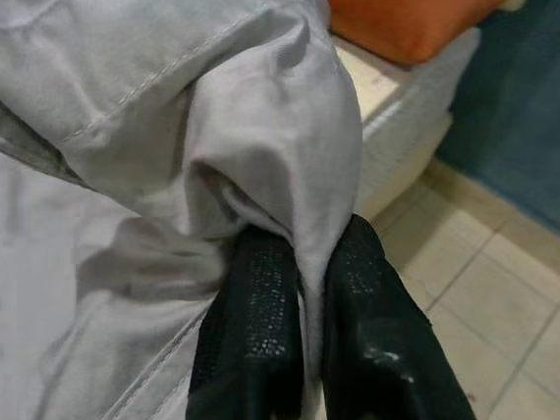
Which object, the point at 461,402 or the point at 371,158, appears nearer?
the point at 461,402

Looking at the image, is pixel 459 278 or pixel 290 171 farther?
pixel 459 278

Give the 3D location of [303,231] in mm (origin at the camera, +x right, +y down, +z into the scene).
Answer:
(4, 4, 68)

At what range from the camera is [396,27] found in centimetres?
53.2

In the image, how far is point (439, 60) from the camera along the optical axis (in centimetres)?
59.6

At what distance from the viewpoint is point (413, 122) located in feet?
2.010

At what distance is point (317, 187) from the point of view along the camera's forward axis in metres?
0.072

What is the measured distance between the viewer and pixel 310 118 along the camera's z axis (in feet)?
0.260

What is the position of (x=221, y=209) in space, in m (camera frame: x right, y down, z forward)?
(-0.012, 0.000, 0.080)

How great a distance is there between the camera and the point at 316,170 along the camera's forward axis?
2.88 inches

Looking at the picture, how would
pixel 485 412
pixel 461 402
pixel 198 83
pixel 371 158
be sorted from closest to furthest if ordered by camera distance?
pixel 461 402
pixel 198 83
pixel 371 158
pixel 485 412

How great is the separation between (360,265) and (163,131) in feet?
0.172

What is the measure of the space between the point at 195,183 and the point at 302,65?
37 millimetres

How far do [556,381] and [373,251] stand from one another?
99.3cm

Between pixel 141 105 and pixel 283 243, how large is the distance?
1.72 inches

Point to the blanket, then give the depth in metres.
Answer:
[249,132], 0.073 metres

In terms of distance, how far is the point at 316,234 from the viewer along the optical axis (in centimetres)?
6.8

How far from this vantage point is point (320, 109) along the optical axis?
8.2 cm
